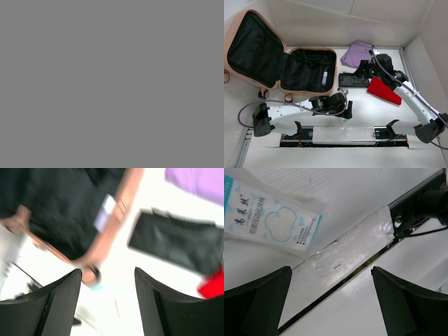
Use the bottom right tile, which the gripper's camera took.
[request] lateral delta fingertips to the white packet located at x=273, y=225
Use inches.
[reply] left 3.0in
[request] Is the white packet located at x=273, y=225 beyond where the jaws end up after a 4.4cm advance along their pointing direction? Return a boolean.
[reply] true
